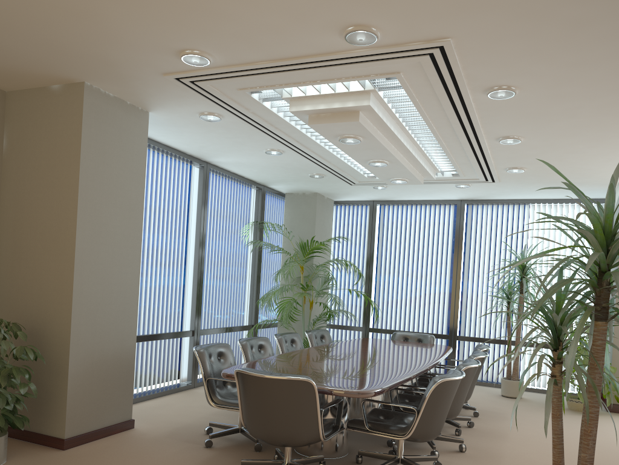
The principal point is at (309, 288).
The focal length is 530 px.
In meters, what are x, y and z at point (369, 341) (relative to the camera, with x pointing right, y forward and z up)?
(0.83, 7.40, -0.72)

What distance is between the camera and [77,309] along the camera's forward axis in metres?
4.46

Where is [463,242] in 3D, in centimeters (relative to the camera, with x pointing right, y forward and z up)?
(258, 892, 78)

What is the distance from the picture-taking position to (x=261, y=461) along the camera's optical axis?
4067 millimetres

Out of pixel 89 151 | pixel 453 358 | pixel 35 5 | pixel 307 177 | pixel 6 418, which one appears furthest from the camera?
pixel 453 358

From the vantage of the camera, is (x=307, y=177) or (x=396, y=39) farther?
(x=307, y=177)

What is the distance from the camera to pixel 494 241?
876 centimetres

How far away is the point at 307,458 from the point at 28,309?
2714 mm

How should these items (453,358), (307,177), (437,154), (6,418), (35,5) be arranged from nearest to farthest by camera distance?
(35,5), (6,418), (437,154), (307,177), (453,358)

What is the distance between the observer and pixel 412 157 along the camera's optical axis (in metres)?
5.83

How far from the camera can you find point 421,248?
9.23 metres

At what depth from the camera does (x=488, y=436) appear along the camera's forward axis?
5.63 metres

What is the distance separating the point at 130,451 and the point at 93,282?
147cm

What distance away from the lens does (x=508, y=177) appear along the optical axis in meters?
6.98

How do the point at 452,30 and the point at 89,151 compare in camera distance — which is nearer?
the point at 452,30

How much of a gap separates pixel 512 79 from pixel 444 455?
3.21 metres

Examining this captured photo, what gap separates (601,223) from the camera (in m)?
1.95

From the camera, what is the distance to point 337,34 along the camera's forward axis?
3306 millimetres

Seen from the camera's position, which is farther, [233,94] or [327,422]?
[233,94]

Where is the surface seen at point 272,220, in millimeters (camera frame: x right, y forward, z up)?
(-647, 9284, 1193)

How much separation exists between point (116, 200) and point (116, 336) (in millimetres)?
1242

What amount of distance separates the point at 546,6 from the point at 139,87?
123 inches

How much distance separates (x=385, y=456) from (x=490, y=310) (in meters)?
4.26
